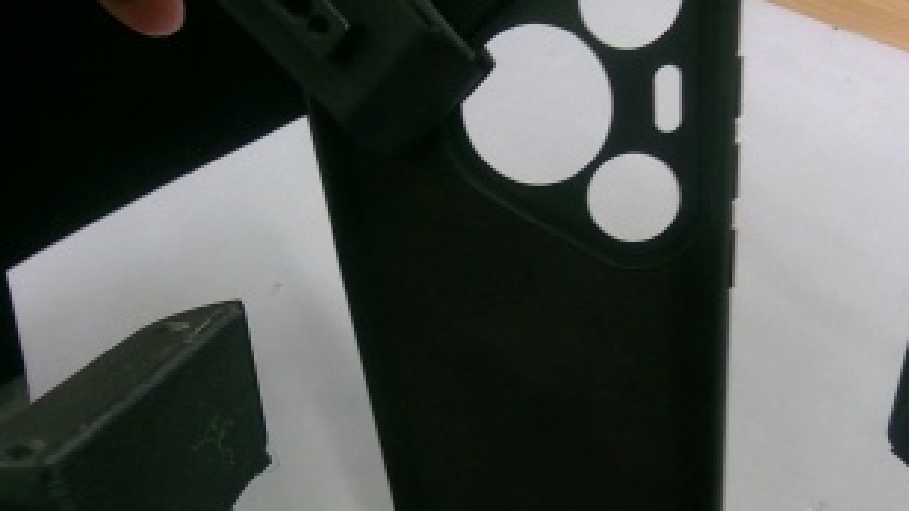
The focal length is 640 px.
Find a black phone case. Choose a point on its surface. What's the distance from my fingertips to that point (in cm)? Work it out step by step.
Where the fingertips would meet: at (580, 370), depth ≈ 11.2 cm
Black phone case: at (541, 329), depth ≈ 13.3 cm
Forward = object depth - fingertip depth = 13.3 - 11.2 = 2.1 cm
Right of the fingertips ≈ -0.6 cm
Down from the fingertips ≈ -0.7 cm
Straight-line distance = sqrt(forward^2 + right^2 + down^2) = sqrt(2.1^2 + (-0.6)^2 + (-0.7)^2) = 2.3 cm
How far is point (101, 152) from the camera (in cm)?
75.2
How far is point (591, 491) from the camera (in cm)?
14.6
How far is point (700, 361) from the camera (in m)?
0.13
